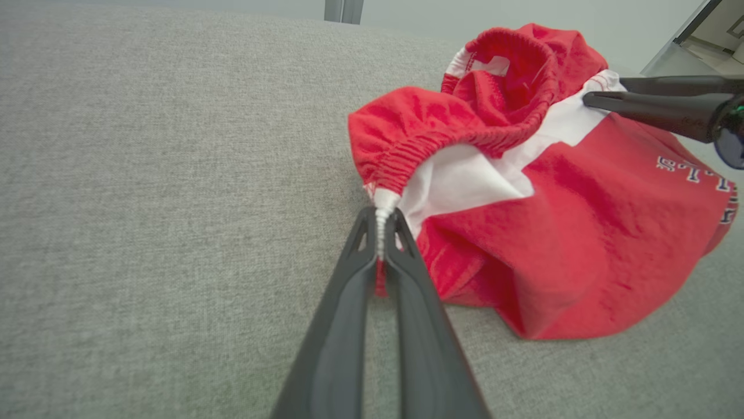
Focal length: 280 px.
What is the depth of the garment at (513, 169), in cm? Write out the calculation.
Actual size ~ 13.8 cm
Edge pixels: (435, 92), (655, 308)
Apparent size = sqrt((655 - 435)**2 + (308 - 92)**2) = 308 px
Depth = focal length * actual size / apparent size = 280 * 13.8 / 308 = 12.5 cm
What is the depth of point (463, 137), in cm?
10.7
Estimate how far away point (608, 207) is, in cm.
13.4
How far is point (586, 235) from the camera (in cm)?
13.1
